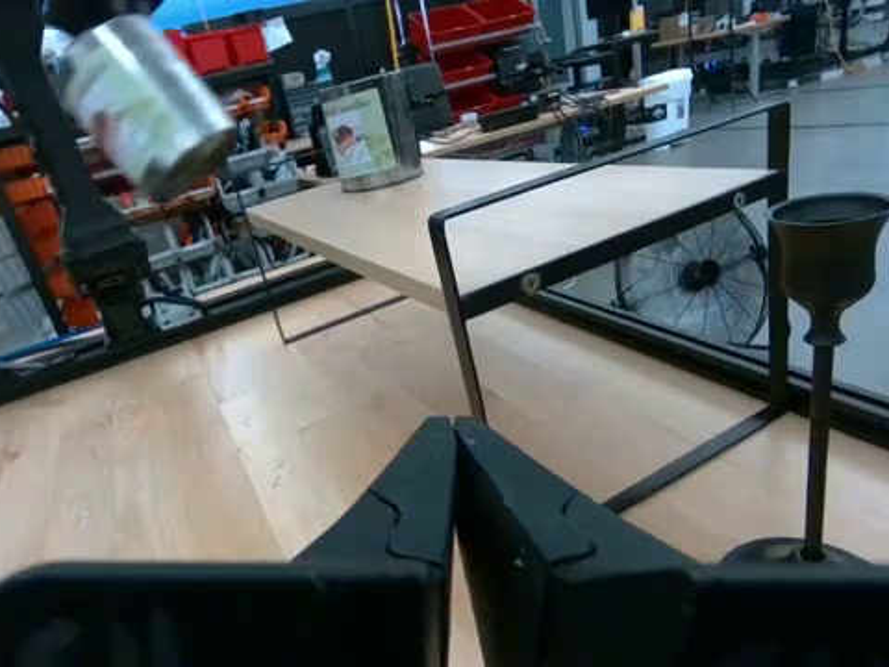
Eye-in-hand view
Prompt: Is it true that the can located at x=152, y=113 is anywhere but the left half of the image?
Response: no

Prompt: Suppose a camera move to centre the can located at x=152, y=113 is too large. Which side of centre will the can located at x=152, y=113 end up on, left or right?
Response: right

